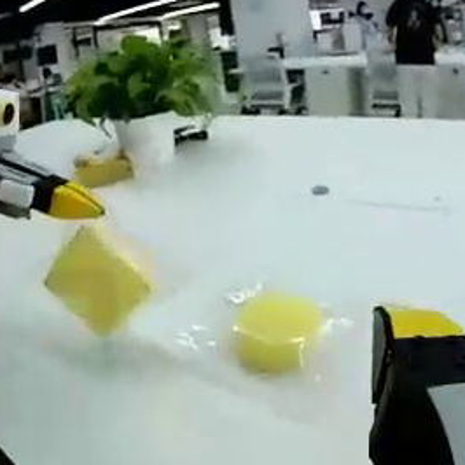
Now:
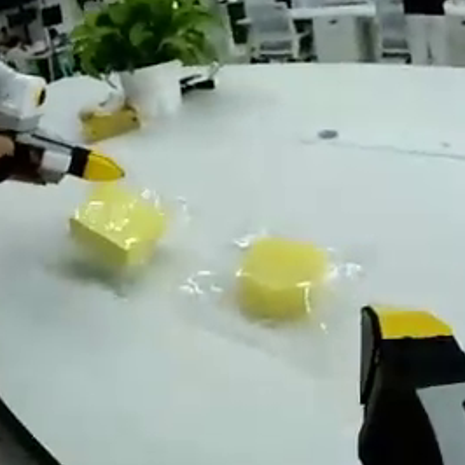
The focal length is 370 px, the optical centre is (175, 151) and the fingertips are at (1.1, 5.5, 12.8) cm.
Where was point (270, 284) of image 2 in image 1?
[265, 339]
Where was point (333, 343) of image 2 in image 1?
[327, 395]
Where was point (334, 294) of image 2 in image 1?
[328, 348]
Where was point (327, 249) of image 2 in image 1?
[320, 304]
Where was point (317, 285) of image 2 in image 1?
[311, 340]
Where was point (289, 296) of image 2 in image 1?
[284, 351]
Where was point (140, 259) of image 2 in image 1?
[131, 310]
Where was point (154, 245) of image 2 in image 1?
[146, 296]
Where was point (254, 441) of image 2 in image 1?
out of view
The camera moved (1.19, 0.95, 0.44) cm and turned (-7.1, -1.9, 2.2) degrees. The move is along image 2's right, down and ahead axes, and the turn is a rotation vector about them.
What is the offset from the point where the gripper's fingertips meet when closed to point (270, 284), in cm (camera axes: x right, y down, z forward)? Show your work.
Same point in image 1: (265, 339)
Lens distortion: too large to triangulate
Depth by eye ~ 27.7 cm
Right of the camera ~ 7.6 cm
Down from the camera ~ 10.7 cm
From the fingertips = (right, down, depth) - fingertips = (7.6, 10.7, 27.7) - (1.1, 5.5, 12.8) = (6.5, 5.2, 14.9) cm
Between the fingers? no
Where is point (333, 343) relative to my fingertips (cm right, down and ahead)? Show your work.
Same point in image 1: (327, 395)
Lens distortion: too large to triangulate
Depth by eye ~ 24.2 cm
Right of the camera ~ 12.3 cm
Down from the camera ~ 15.1 cm
From the fingertips = (right, down, depth) - fingertips = (12.3, 15.1, 24.2) - (1.1, 5.5, 12.8) = (11.2, 9.6, 11.4) cm
Between the fingers? no
